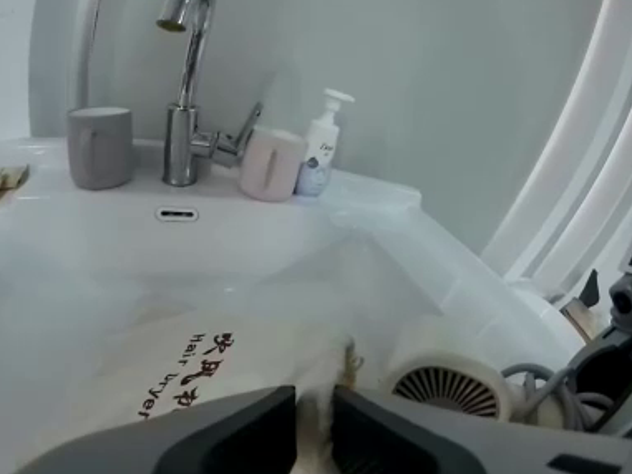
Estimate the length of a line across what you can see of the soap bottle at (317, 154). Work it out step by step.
Actual size ≈ 16.5 cm
Opposite edges: (306, 196), (336, 92)
Size in the image = sqrt((336 - 306)^2 + (196 - 92)^2) = 108 px
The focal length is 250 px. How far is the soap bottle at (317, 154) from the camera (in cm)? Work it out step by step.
Depth = focal length * actual size / size in the image = 250 * 16.5 / 108 = 38.2 cm
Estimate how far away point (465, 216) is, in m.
0.888
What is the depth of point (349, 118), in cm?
52.6
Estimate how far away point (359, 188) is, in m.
0.491
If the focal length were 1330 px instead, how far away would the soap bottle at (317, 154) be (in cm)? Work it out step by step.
Depth = focal length * actual size / size in the image = 1330 * 16.5 / 108 = 203.2 cm
